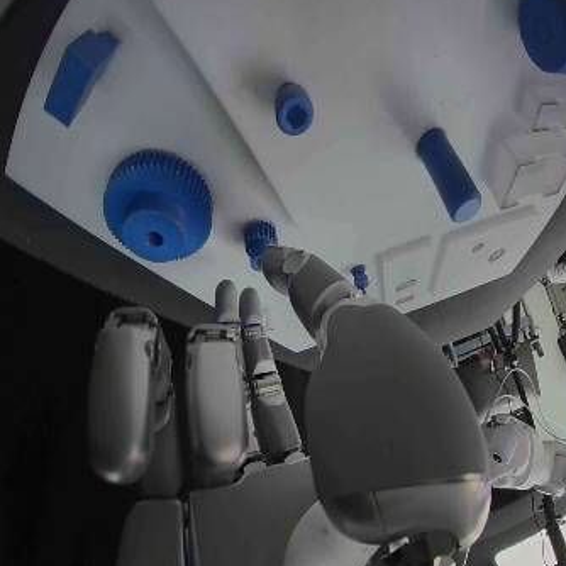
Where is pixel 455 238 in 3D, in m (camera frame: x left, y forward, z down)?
(-0.154, 0.170, -0.039)

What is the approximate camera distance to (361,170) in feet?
0.36

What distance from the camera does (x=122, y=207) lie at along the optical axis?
0.10 metres

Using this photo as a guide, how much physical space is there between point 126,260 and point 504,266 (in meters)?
0.43

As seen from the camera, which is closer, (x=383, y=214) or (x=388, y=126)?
(x=388, y=126)

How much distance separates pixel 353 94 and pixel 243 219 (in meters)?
0.09

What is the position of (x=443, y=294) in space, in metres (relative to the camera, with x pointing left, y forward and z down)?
(-0.224, 0.270, 0.006)

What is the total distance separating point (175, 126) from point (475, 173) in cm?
18.4

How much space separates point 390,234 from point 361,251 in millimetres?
27

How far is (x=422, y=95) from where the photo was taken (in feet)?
0.25

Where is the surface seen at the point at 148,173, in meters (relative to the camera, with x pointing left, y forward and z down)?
(0.062, 0.093, -0.042)

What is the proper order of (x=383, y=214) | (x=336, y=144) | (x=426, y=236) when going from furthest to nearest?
(x=426, y=236) → (x=383, y=214) → (x=336, y=144)

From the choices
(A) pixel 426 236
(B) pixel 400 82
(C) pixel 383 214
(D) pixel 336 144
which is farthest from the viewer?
(A) pixel 426 236

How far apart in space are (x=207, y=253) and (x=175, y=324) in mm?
119

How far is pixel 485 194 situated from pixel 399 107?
123 mm

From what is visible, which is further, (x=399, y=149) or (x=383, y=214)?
(x=383, y=214)

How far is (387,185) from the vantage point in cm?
11.8

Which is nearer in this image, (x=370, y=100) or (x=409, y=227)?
(x=370, y=100)

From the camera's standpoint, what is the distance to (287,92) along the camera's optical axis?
71 mm

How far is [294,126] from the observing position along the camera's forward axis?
7.6 cm

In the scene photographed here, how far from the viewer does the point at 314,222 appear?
0.14 metres

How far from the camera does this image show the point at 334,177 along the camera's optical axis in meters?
0.11

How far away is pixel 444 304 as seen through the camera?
327 mm
